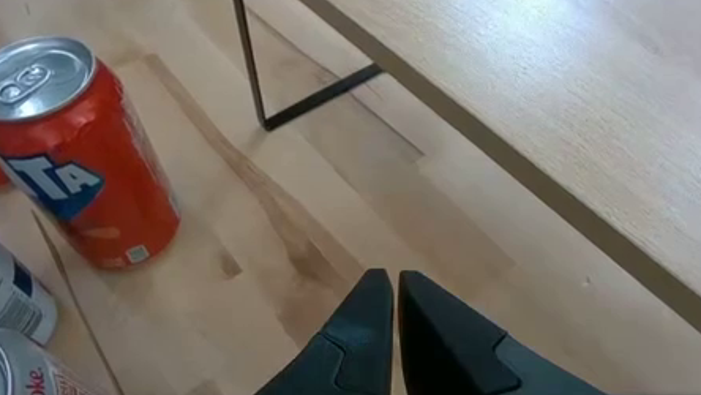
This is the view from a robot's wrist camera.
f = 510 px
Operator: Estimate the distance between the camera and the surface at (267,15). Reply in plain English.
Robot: Maybe 45.6 centimeters.
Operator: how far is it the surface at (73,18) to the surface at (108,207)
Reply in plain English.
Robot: Close to 28.8 centimeters.
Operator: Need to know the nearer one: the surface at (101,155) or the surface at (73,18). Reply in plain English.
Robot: The nearer one is the surface at (101,155).
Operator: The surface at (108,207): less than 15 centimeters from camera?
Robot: no
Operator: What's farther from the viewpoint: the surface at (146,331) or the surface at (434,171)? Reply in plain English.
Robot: The surface at (434,171) is more distant.
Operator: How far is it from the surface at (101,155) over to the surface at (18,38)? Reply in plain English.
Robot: Approximately 29.1 centimeters.
